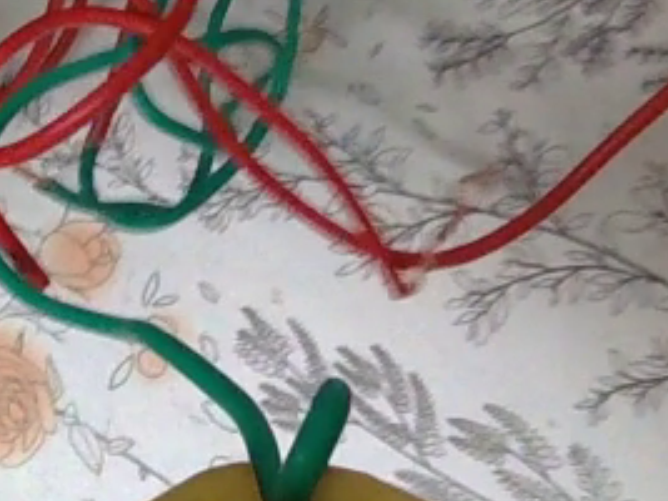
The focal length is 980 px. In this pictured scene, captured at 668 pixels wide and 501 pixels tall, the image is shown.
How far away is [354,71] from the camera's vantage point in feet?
0.686

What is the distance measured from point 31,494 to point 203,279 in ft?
0.208

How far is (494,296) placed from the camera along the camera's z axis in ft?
0.669

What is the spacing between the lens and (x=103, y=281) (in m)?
0.219

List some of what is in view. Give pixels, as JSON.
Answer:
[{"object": "green cable", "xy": [313, 434]}]

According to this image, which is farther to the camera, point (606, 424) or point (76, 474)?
point (76, 474)

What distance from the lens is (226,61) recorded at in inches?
8.41

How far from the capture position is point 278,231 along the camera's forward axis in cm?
21.2

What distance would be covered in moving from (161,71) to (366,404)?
0.281ft

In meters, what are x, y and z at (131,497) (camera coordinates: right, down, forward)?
(-0.045, 0.054, 0.218)

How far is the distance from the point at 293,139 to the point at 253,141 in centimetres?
1.1

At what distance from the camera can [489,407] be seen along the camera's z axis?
0.671ft

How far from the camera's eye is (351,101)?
0.209 m

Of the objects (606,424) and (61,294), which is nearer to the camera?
(606,424)

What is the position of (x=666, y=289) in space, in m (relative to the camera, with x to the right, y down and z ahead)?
(0.065, 0.007, 0.198)

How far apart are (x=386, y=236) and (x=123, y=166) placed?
0.202 feet

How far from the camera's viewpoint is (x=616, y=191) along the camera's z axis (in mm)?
200
